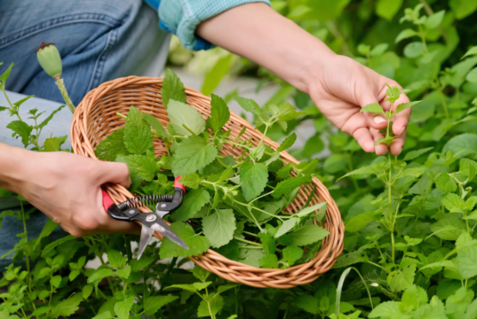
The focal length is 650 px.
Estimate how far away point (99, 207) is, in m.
0.896
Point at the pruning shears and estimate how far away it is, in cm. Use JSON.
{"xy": [148, 217], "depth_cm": 88.9}
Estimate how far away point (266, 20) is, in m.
1.256
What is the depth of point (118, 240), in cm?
110.5
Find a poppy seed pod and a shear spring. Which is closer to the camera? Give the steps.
Poppy seed pod: pixel (50, 59), depth ≈ 103.9 cm
Shear spring: pixel (145, 201), depth ≈ 92.6 cm
Compare the depths: 92.6 < 103.9
Answer: shear spring
